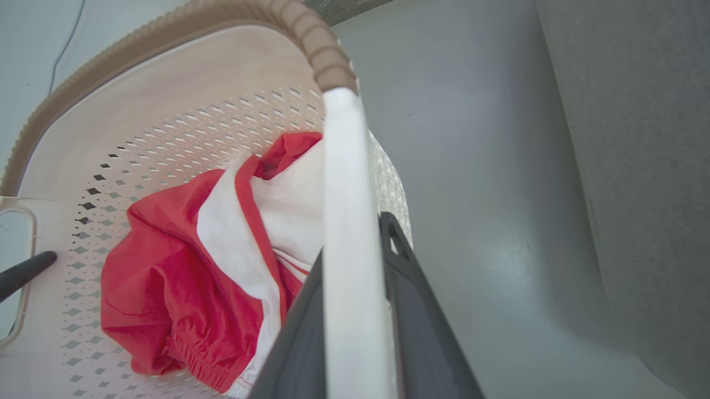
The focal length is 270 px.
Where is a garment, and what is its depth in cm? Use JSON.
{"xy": [211, 261], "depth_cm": 18.4}
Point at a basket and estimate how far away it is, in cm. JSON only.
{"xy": [230, 75], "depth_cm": 14.6}
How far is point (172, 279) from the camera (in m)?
0.181
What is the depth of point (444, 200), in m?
0.207
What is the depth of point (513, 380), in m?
0.174
